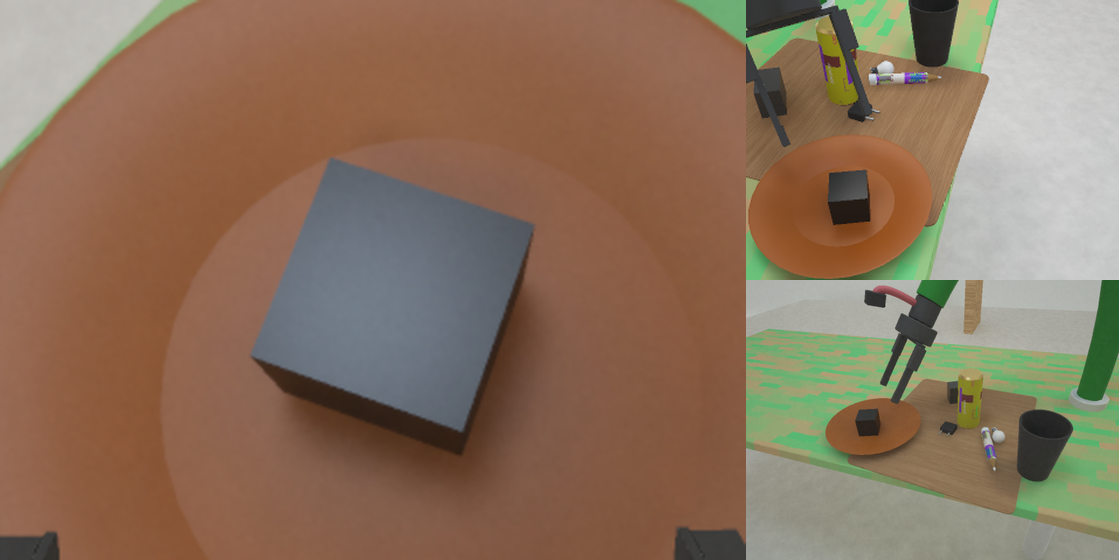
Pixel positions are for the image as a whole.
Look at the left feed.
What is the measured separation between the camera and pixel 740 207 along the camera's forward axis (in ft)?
0.871

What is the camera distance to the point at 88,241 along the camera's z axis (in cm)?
27.4

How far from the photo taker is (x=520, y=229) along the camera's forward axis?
0.230m

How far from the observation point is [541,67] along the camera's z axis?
27.9cm

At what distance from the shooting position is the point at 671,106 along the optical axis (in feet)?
0.892

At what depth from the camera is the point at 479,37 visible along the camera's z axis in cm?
28.1

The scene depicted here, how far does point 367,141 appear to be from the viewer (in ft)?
0.933
